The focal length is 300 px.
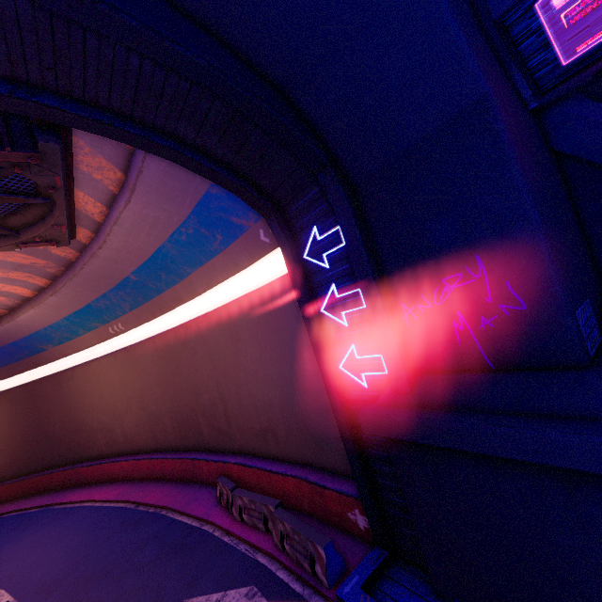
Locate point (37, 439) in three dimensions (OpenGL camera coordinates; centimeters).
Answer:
(-1889, -993, -2155)

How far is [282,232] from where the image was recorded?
24.5ft

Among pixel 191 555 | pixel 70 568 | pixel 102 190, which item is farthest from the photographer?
pixel 70 568

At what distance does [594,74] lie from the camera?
4.53 metres

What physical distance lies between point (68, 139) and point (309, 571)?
11.3 m

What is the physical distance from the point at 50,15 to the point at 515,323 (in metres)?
7.77

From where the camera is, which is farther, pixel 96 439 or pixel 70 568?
pixel 96 439

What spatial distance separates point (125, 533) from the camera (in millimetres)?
12516

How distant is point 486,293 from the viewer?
4559mm

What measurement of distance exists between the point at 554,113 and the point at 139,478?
74.8 feet

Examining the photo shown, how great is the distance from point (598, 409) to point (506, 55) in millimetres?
5093

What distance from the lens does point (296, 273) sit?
7.51 m

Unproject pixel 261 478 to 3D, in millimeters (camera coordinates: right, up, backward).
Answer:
(-1477, -6710, -11391)

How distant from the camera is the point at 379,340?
5.96 metres

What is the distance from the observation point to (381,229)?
18.7ft

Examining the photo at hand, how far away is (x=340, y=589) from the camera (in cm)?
661

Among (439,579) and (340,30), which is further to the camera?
(439,579)

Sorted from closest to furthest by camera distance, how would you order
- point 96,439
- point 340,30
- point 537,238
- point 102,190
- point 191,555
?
point 537,238, point 340,30, point 102,190, point 191,555, point 96,439

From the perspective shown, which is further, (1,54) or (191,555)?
(191,555)

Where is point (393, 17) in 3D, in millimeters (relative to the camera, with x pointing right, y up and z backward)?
(1244, 3809, -4043)

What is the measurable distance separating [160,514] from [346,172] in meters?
15.6

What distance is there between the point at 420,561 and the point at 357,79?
963 cm

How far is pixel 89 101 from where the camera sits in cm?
542
